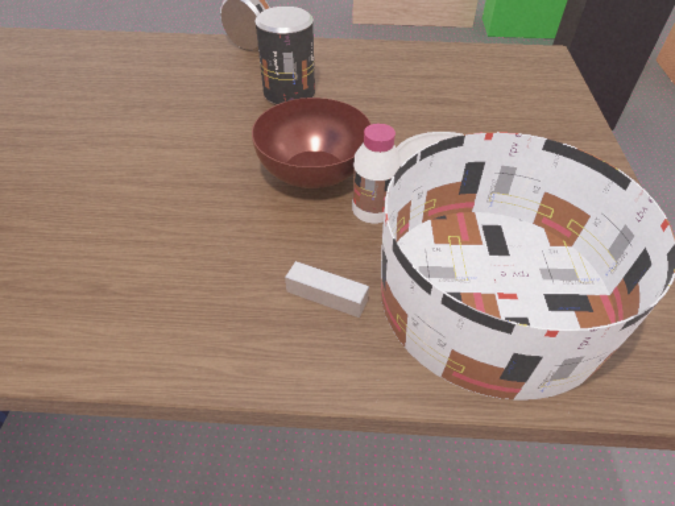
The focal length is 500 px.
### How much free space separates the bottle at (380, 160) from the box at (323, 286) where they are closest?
0.099 metres

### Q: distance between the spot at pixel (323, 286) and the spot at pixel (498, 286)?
0.168 metres

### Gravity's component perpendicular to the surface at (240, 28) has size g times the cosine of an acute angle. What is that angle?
90°

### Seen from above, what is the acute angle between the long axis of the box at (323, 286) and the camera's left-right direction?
24°

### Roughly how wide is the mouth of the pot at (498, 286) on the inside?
0.221 metres

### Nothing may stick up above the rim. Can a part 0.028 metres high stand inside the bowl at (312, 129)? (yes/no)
yes

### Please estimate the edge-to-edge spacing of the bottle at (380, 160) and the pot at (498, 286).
0.028 metres

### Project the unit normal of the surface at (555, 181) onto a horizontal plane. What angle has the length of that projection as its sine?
88°

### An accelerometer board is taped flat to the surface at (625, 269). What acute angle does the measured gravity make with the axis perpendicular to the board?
88°

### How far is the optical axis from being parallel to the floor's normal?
42°

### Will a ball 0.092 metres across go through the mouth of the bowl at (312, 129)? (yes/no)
yes

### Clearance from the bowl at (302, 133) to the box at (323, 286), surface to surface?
0.100 metres

